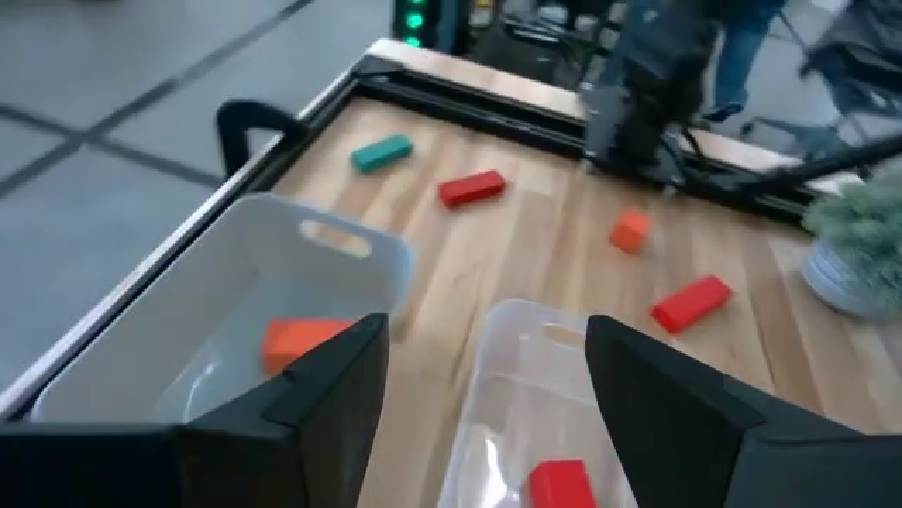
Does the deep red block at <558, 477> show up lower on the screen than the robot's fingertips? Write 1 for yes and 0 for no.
1

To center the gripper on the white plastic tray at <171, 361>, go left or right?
left

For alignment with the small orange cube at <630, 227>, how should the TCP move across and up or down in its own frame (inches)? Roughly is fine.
right: 7 inches, down: 3 inches

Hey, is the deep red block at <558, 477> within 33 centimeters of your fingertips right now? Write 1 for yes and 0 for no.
1

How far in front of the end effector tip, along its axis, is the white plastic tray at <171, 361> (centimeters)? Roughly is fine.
17 centimeters

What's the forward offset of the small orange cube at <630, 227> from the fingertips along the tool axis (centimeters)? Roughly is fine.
36 centimeters

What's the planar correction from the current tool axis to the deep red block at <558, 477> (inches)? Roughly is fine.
right: 2 inches, down: 7 inches

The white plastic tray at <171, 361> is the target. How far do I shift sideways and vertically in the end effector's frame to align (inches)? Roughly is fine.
left: 8 inches, down: 4 inches

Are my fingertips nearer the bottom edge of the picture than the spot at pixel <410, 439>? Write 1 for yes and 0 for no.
0

